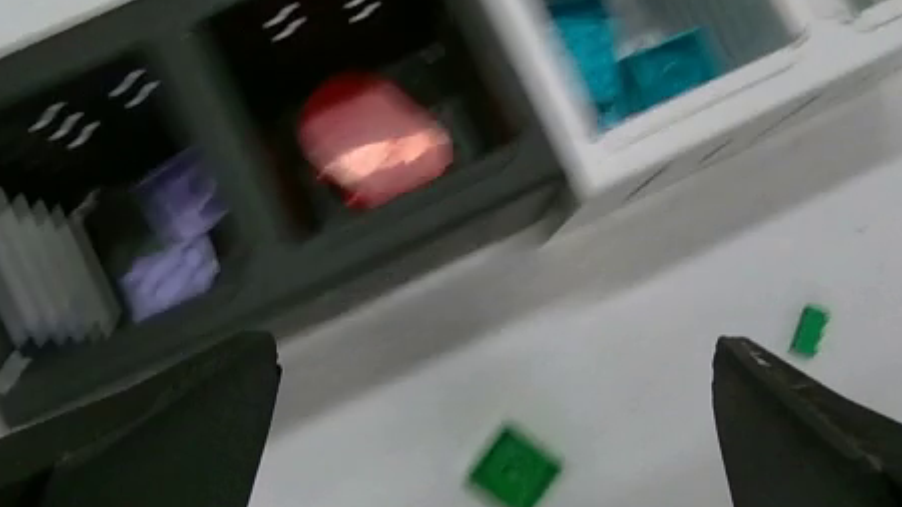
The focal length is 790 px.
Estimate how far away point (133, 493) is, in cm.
9.7
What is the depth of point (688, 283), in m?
0.376
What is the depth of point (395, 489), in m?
0.359
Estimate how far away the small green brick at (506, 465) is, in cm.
35.0
